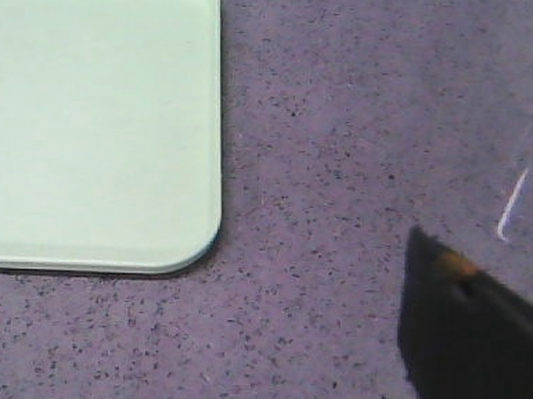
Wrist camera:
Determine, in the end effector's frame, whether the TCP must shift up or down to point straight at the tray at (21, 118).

down

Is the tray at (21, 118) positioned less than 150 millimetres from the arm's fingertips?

no

